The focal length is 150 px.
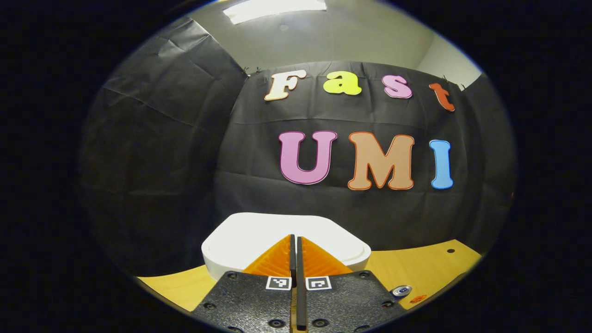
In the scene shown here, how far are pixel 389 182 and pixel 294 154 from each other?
463mm

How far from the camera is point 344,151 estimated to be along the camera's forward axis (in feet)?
2.02

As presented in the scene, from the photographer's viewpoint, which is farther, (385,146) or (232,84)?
(232,84)

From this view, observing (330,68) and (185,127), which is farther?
(330,68)

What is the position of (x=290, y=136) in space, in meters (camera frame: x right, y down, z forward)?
(-0.029, -0.176, 0.705)

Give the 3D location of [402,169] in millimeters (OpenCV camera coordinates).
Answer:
(468, 10, 523)

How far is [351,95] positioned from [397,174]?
0.50 meters

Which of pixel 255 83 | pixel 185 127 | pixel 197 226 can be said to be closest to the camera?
pixel 185 127

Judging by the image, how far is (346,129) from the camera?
626 millimetres

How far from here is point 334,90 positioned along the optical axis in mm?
682

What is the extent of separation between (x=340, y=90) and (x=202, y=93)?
0.75 m

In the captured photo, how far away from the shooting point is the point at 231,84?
765 mm

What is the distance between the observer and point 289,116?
730mm

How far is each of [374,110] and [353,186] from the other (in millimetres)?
435

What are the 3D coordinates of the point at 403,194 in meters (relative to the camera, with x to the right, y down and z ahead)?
(0.481, 0.137, 0.512)

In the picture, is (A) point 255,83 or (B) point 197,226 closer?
(B) point 197,226

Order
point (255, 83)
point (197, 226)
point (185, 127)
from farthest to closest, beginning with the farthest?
1. point (255, 83)
2. point (197, 226)
3. point (185, 127)

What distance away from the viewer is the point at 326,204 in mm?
628

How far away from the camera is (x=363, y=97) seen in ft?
2.05

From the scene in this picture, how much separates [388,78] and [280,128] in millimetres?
755

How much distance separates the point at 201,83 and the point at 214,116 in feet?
0.84

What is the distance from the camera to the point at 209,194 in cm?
77.1

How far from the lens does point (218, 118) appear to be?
75.5 cm
